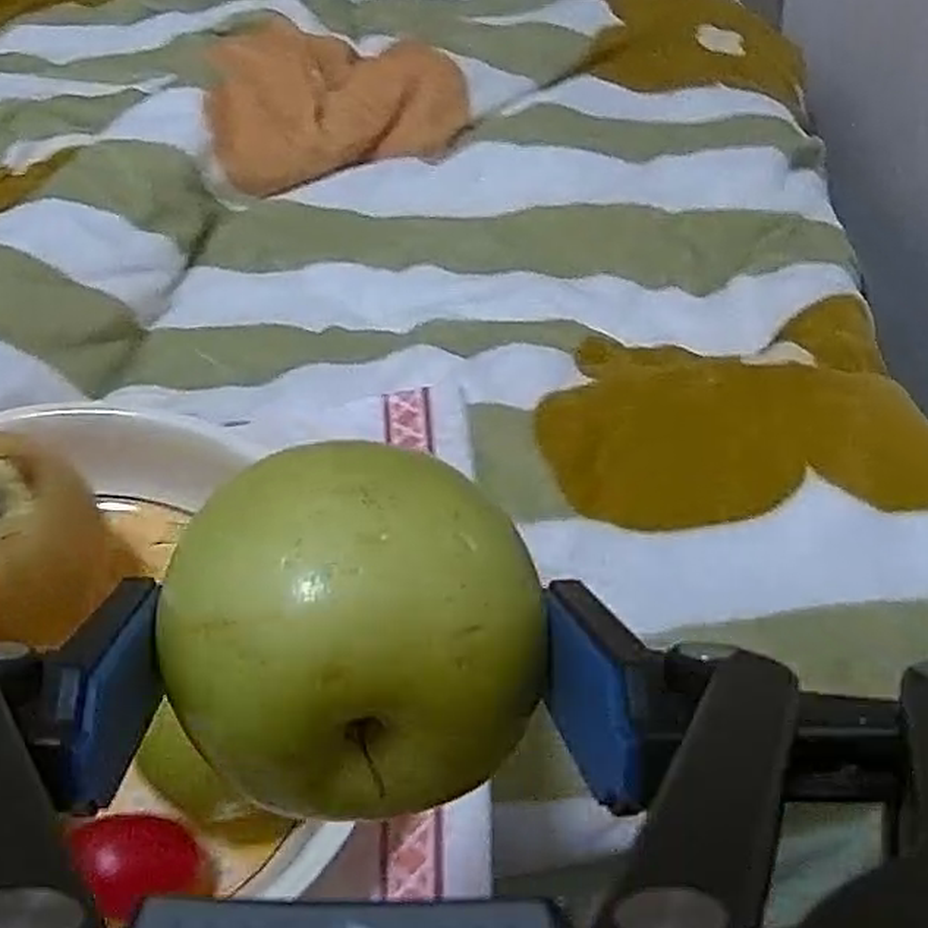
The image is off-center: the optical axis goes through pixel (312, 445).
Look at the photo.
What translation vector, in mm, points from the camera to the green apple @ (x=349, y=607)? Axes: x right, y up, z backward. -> (1, -30, -120)
